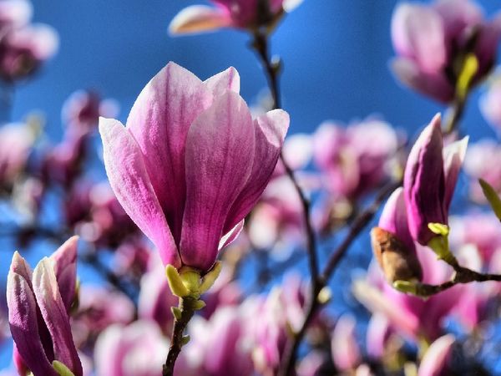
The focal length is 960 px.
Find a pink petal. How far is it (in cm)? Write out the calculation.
Location: (167, 134)
Edges: (170, 63), (175, 241)
Size in pixels = √((175 - 170)² + (241 - 63)²) = 178 px
Actual size ≈ 7.1 cm
Depth = focal length · actual size / size in pixels = 960 · 7.1 / 178 = 38.3 cm
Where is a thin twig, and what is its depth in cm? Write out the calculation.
Location: (276, 103)
Edges: (259, 30), (316, 278)
Size in pixels = √((316 - 259)² + (278 - 30)²) = 254 px
Actual size ≈ 15.5 cm
Depth = focal length · actual size / size in pixels = 960 · 15.5 / 254 = 58.6 cm
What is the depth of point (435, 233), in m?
0.438
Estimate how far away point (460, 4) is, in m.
0.656
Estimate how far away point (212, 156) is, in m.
0.377
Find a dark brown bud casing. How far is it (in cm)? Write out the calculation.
Location: (395, 257)
Edges: (371, 230), (416, 281)
Size in pixels = √((416 - 371)² + (281 - 230)²) = 68 px
Actual size ≈ 3.1 cm
Depth = focal length · actual size / size in pixels = 960 · 3.1 / 68 = 43.8 cm
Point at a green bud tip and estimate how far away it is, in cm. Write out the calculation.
Location: (175, 282)
Edges: (167, 265), (183, 296)
Size in pixels = √((183 - 167)² + (296 - 265)²) = 35 px
Actual size ≈ 1.4 cm
Depth = focal length · actual size / size in pixels = 960 · 1.4 / 35 = 38.4 cm
